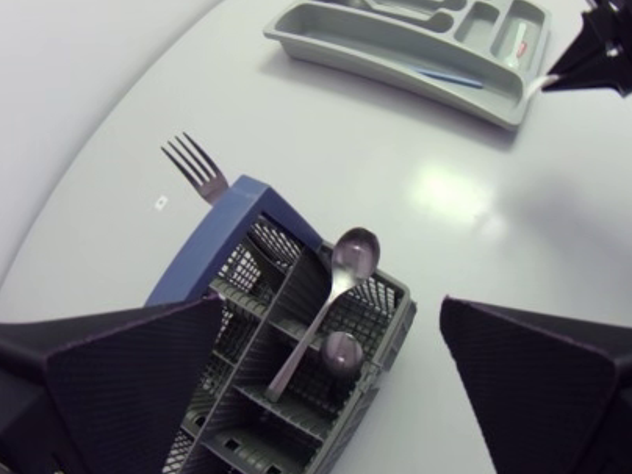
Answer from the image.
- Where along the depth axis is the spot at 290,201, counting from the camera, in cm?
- About 38.7 centimeters
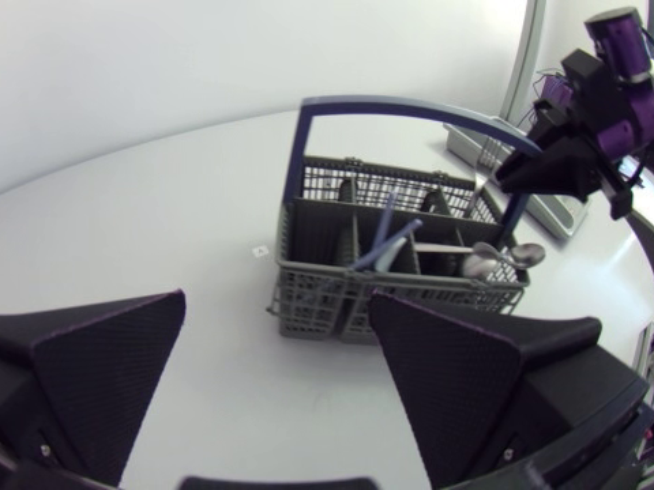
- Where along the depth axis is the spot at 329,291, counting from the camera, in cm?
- About 24.5 centimeters
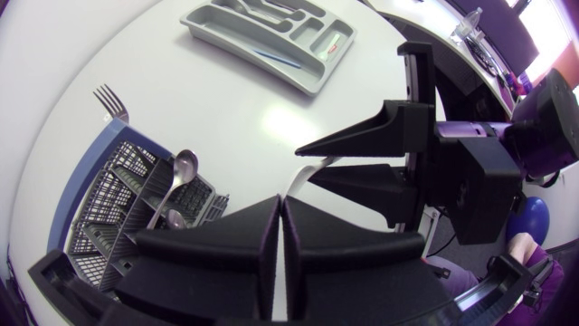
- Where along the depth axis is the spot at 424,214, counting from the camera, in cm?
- About 31.1 centimeters
